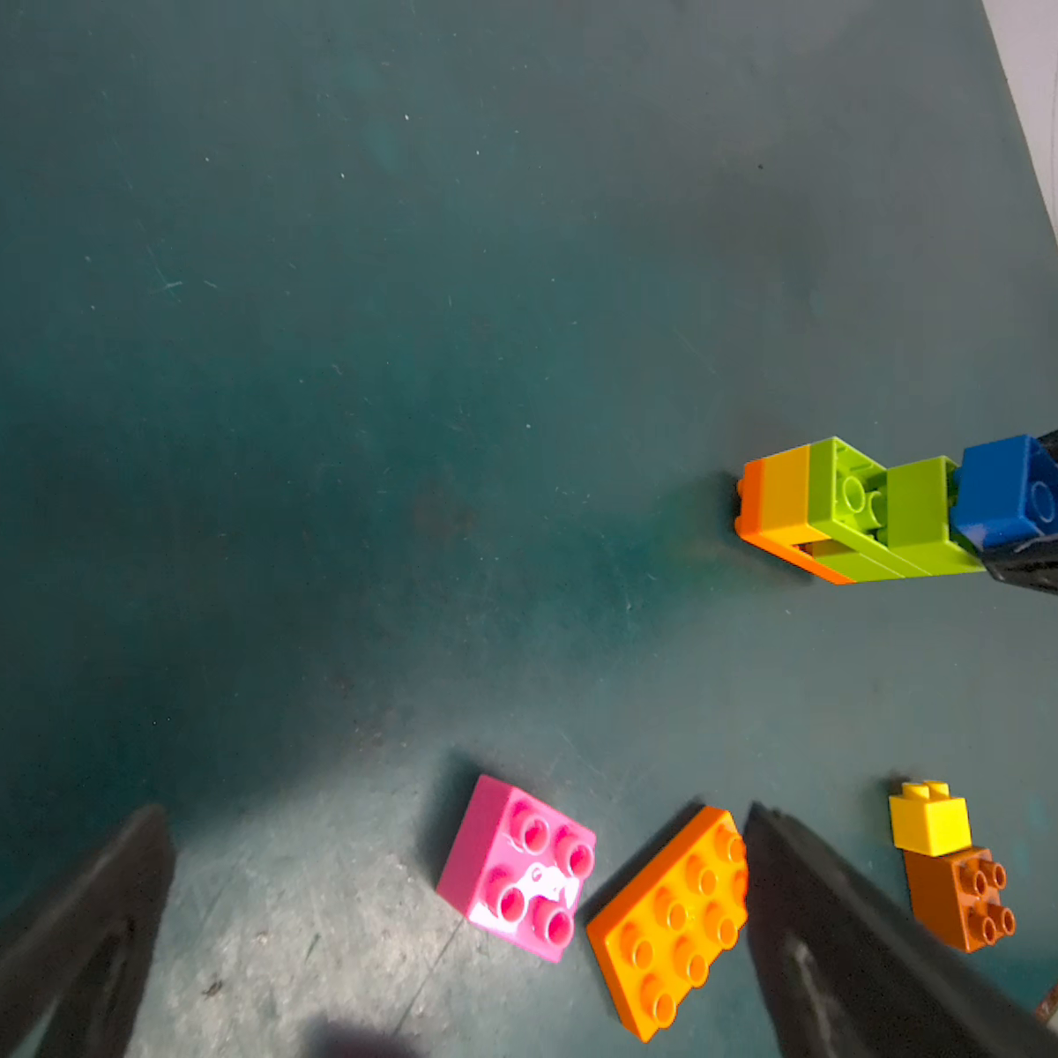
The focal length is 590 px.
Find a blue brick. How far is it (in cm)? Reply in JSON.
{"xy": [1013, 490], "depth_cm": 18.1}
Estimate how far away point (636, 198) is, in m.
0.247
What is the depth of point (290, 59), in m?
0.185
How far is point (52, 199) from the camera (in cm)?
14.7
